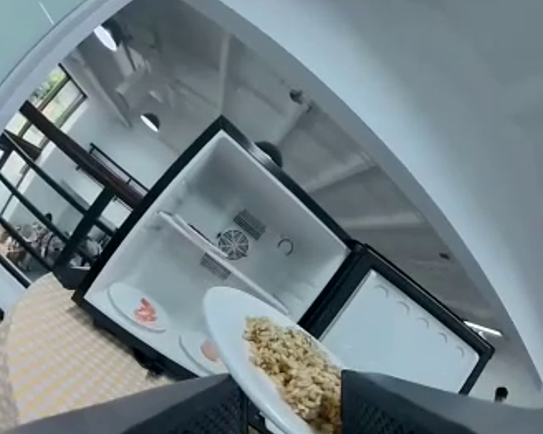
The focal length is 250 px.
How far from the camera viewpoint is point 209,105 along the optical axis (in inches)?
182.48

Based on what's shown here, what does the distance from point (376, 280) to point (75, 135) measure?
629.6cm

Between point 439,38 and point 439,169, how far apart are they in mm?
1254

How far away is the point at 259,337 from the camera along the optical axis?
117 mm

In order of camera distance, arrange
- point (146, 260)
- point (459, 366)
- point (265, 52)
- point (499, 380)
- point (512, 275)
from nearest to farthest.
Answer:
point (459, 366) < point (146, 260) < point (265, 52) < point (512, 275) < point (499, 380)

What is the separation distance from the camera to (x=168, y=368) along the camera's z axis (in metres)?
0.439

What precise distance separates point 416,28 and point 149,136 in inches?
197.73

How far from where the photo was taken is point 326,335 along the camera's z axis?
1.497ft

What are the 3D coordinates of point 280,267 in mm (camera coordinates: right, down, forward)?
(26, 147, 715)

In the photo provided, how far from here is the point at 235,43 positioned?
129.02 inches

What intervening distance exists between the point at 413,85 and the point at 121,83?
15.026 ft

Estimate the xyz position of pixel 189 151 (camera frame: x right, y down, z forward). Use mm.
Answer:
(-156, -126, 468)

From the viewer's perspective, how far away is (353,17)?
1.542 meters

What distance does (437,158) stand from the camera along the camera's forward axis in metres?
1.612

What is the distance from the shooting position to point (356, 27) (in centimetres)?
154.0

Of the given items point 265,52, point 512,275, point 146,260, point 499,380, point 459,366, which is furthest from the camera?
point 499,380

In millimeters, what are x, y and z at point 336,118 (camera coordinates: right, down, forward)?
(426, -665, 1599)

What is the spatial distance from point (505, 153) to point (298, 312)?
267.6 cm

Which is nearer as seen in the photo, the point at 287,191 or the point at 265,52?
the point at 287,191

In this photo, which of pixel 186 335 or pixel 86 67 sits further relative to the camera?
pixel 86 67

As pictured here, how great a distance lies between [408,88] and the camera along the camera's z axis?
5.236 ft

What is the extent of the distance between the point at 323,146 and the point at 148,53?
3.516 m
